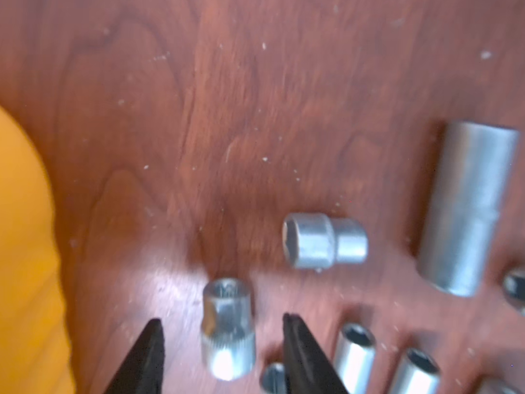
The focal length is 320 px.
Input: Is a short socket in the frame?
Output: yes
